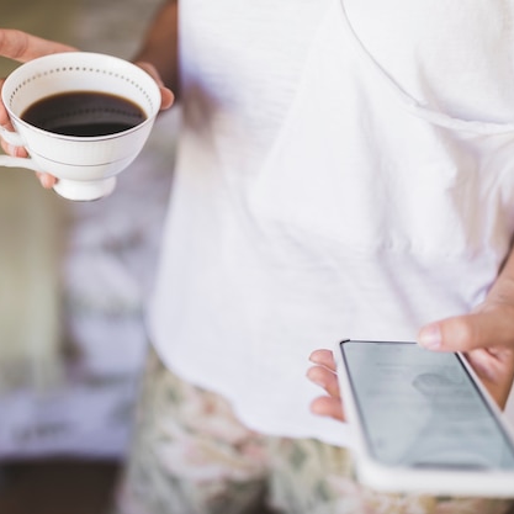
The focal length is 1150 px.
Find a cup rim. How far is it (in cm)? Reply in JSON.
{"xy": [64, 61], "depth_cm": 67.7}
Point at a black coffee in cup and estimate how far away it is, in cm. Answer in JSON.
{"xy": [84, 114], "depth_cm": 68.3}
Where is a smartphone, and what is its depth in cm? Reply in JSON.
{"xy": [427, 424], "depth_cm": 58.5}
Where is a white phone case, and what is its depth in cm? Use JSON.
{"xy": [432, 473], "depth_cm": 54.5}
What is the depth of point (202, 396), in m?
0.790
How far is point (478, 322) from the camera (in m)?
0.608
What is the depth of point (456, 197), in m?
0.664
